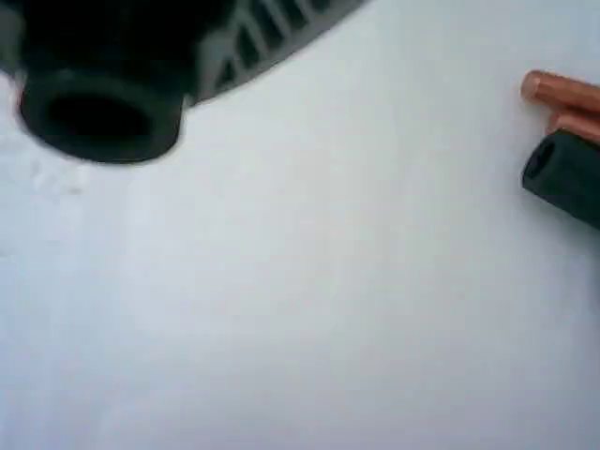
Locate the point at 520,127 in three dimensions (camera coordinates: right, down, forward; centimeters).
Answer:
(12.1, -4.8, 22.9)

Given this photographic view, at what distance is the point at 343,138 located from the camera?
9.28 inches

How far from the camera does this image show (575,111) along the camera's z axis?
214 millimetres

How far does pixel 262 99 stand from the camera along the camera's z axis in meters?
0.236

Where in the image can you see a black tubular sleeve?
[98,116]

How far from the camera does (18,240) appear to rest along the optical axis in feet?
0.847

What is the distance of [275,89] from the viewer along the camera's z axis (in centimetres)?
23.5

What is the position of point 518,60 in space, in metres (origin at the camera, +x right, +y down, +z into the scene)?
(0.118, -0.083, 0.225)

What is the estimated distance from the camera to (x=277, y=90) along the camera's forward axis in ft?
0.772

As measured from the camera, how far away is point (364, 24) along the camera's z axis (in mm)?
228

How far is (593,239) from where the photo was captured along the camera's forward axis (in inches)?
9.22

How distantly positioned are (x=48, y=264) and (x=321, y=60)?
0.201m
